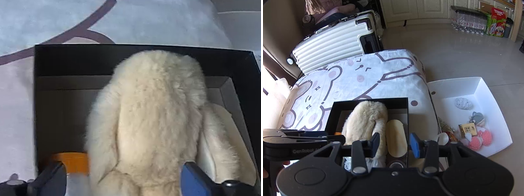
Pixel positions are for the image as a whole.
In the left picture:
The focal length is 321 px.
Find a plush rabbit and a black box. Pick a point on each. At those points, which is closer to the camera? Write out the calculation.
Plush rabbit: at (150, 120), depth ≈ 22.3 cm
Black box: at (67, 61), depth ≈ 25.9 cm
Comparison: 22.3 < 25.9
Closer to the camera: plush rabbit
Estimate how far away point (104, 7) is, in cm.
36.1
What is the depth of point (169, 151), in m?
0.22
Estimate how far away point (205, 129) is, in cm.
24.3
